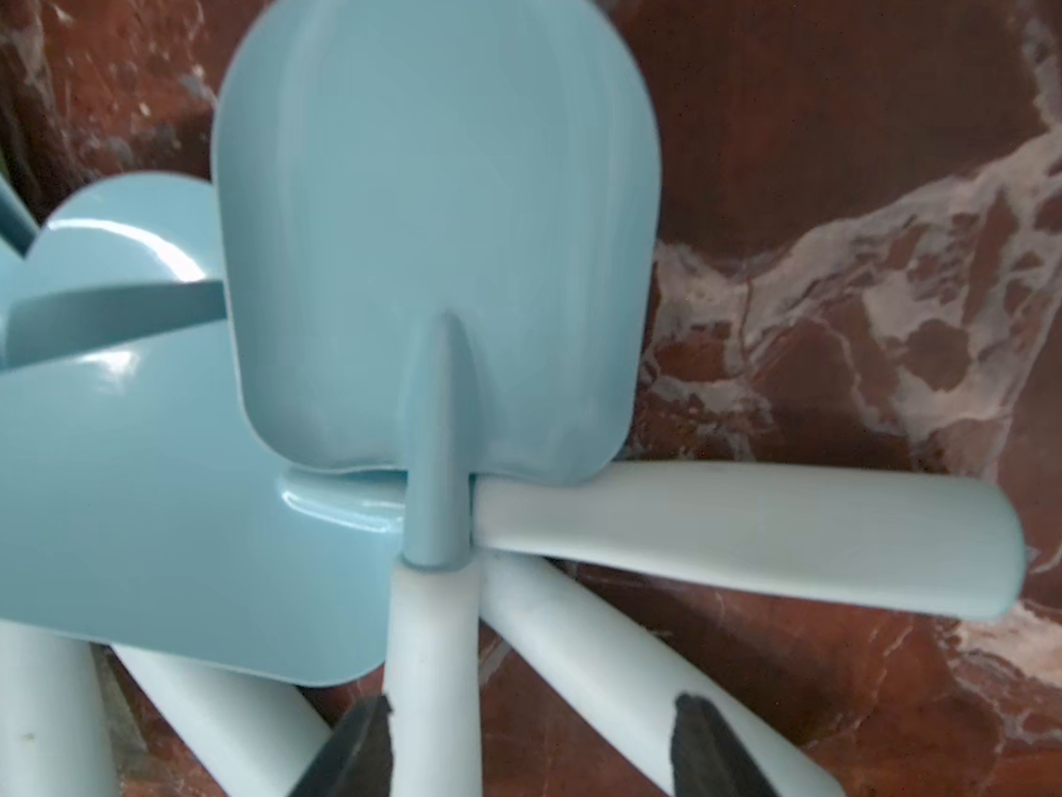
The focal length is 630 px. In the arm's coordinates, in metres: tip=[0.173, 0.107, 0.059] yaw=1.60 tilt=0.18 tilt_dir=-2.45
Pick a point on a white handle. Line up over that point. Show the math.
White handle: pixel (619, 676)
Spot straight below the gripper: (554, 570)
Offset right in the picture ≈ 0.014 m
Offset up in the picture ≈ -0.019 m
Picture right, in the arm's axes = (cos(yaw), sin(yaw)) = (cos(1.60), sin(1.60)) = (-0.029, 1.000)
Picture up, in the arm's axes = (-sin(yaw), cos(yaw)) = (-1.000, -0.029)
Move = offset right * picture right + offset up * picture up = 0.014 * (-0.029, 1.000) + (-0.019) * (-1.000, -0.029) = (0.019, 0.015) m
New position = tip + move = (0.173, 0.107) + (0.019, 0.015) = (0.192, 0.122) m
Length of the move = sqrt(0.019^2 + 0.015^2) = 0.024 m
Lined up before moving (within 0.02 m)? 0.024 >= 0.02, so no
